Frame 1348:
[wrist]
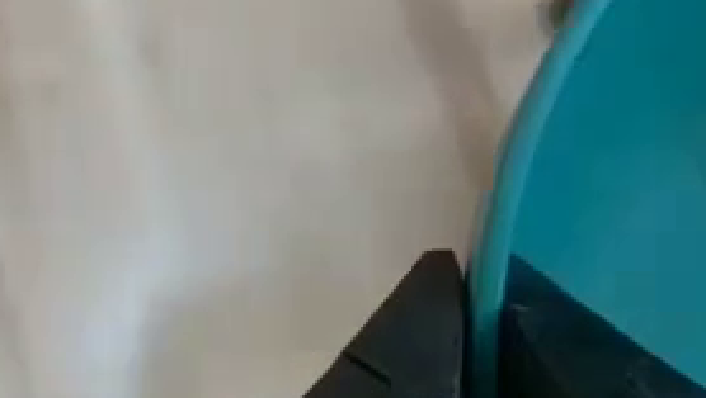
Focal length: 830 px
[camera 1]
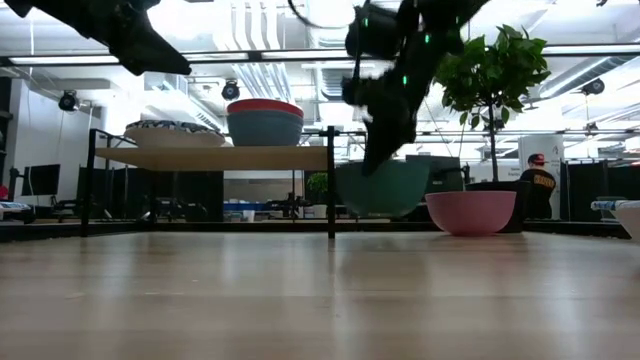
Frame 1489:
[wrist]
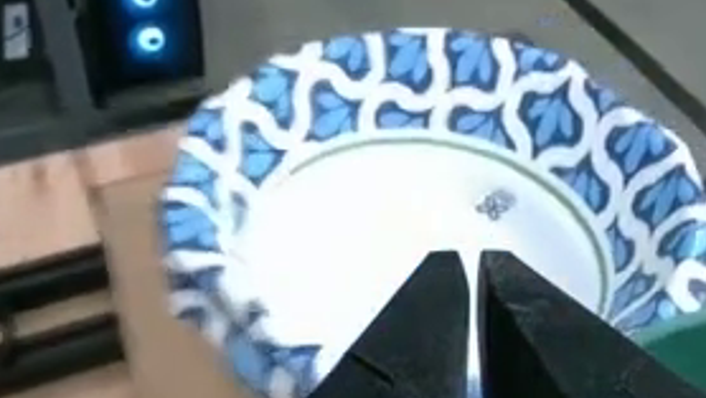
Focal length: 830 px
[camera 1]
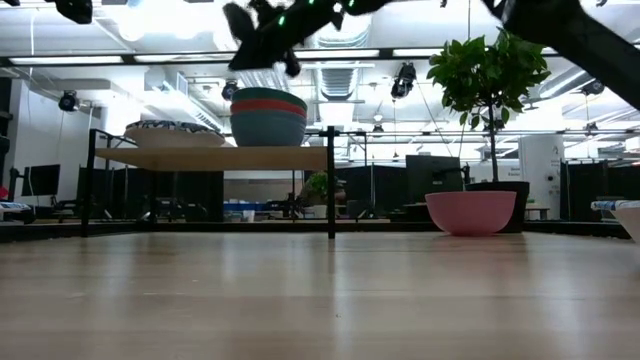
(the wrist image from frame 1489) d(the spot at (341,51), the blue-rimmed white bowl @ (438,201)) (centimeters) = 6.6
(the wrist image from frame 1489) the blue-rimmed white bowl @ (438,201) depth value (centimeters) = 30.5
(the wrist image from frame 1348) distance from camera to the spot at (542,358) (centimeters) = 7.4
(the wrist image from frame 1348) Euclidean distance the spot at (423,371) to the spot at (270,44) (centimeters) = 14.2
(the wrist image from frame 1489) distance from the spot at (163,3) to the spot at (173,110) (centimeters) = 24.1
